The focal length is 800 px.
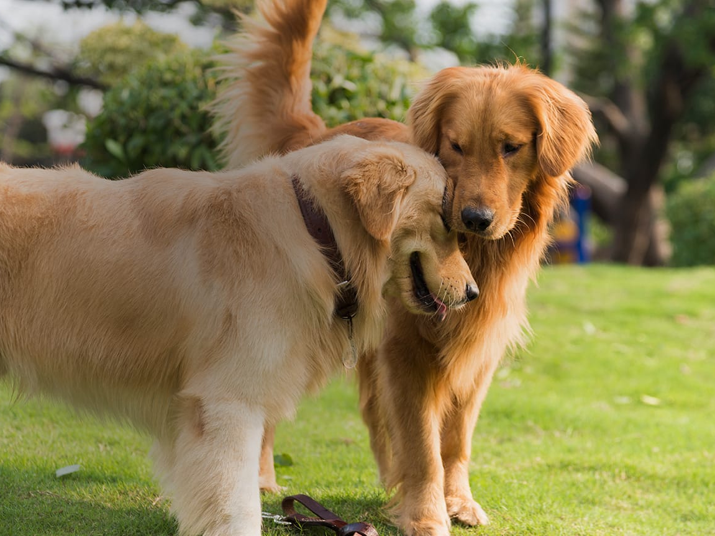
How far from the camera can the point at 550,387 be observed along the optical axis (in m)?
6.68

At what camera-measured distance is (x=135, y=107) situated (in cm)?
654

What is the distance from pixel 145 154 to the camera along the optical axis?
665 centimetres

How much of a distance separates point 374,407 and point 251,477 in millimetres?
1458

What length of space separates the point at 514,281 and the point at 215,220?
4.70 ft

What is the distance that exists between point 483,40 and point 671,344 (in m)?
8.25

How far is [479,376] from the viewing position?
3.95 metres

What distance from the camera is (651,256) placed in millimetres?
18631

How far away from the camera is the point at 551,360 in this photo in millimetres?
7255

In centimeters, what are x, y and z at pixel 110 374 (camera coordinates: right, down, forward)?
(-98, 42, 321)

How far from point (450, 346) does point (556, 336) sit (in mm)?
4418

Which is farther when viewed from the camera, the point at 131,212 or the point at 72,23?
the point at 72,23

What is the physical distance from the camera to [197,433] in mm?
2997

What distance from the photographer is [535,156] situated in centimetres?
350

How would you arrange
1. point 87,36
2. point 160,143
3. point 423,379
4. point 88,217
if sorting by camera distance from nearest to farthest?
1. point 88,217
2. point 423,379
3. point 160,143
4. point 87,36

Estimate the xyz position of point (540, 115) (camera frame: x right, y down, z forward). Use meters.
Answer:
(0.78, -0.65, 3.43)

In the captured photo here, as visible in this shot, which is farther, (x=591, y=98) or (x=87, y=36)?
(x=591, y=98)

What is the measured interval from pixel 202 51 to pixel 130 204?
408 cm

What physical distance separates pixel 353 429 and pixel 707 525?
7.59 ft

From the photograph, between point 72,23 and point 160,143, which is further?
point 72,23

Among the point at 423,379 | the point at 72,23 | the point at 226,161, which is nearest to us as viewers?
the point at 423,379

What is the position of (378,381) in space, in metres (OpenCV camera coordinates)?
(0.10, 0.56, 3.95)

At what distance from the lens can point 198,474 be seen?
9.78 feet
